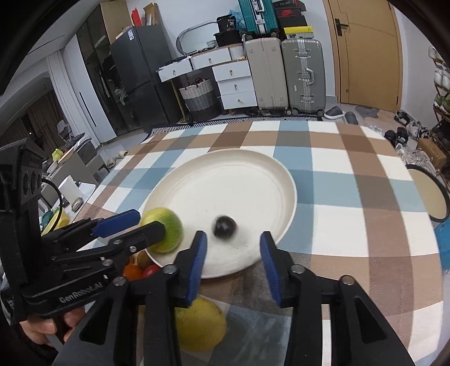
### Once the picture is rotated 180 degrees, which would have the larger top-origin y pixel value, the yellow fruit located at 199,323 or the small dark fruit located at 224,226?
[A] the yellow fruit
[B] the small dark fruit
[B] the small dark fruit

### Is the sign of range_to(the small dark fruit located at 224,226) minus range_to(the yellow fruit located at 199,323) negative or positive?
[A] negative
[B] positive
[B] positive

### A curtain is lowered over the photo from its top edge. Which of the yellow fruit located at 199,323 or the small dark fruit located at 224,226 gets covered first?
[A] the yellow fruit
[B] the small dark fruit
[B] the small dark fruit

